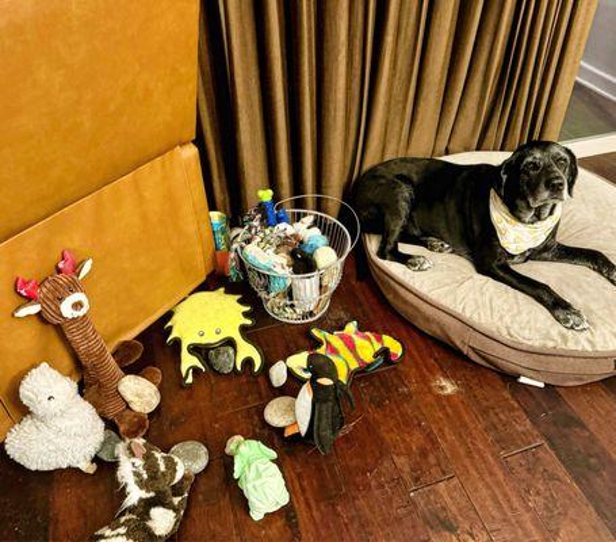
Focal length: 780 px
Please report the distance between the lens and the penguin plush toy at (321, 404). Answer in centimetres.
155.7 centimetres
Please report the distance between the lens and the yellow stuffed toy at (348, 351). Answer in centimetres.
178.8 centimetres
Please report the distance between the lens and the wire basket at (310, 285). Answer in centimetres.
183.2 centimetres
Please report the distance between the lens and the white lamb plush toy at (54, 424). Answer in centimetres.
156.7 centimetres
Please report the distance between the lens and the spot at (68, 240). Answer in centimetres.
158.9 centimetres
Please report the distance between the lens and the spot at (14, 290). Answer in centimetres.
151.1 centimetres
